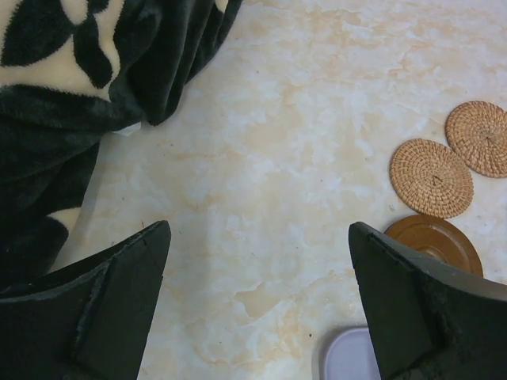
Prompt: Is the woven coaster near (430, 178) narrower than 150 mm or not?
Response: yes

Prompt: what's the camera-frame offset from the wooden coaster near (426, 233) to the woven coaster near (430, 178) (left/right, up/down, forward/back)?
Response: 20 mm to the right, 60 mm up, 29 mm forward

